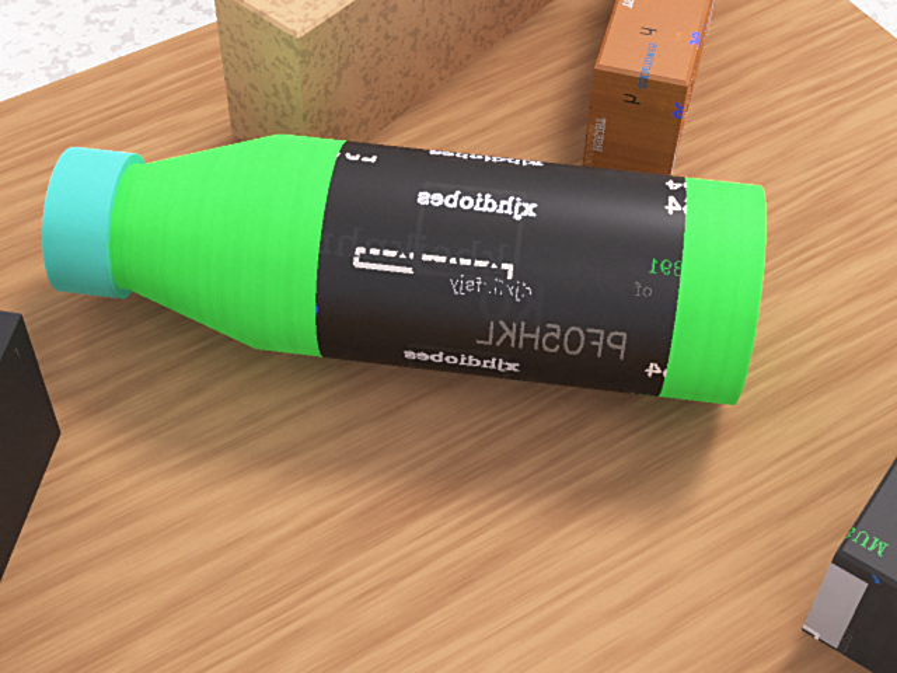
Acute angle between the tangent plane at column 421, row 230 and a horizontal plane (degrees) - 28°
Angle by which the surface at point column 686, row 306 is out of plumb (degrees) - 41°
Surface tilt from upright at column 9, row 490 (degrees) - 0°
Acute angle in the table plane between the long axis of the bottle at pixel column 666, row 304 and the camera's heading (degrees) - 84°
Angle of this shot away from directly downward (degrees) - 39°
